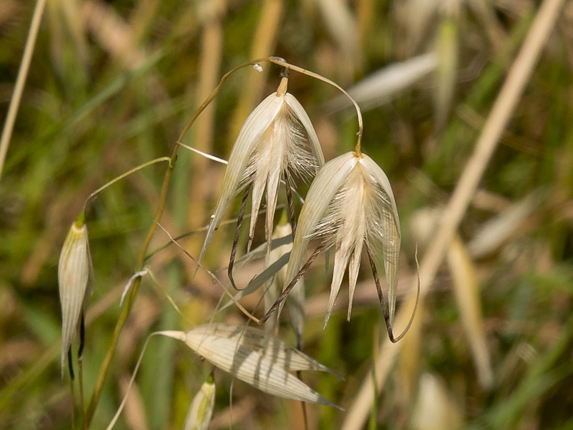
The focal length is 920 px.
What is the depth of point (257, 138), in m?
0.11
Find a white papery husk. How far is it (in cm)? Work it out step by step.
Pixel: (254, 359)
Endpoints: (163, 331), (337, 407)
Size in pixels = sqrt((337 - 163)^2 + (407 - 331)^2) = 190 px
Real size: about 2.6 cm
Depth = focal length * real size / size in pixels = 920 * 2.6 / 190 = 12.6 cm
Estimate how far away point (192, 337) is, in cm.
12.8
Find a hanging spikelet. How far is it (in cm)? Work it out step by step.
Pixel: (267, 158)
Endpoints: (200, 260), (298, 103)
Size in pixels = sqrt((298 - 200)^2 + (260 - 103)^2) = 185 px
Real size: about 2.3 cm
Depth = focal length * real size / size in pixels = 920 * 2.3 / 185 = 11.4 cm
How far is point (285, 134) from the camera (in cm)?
11.6
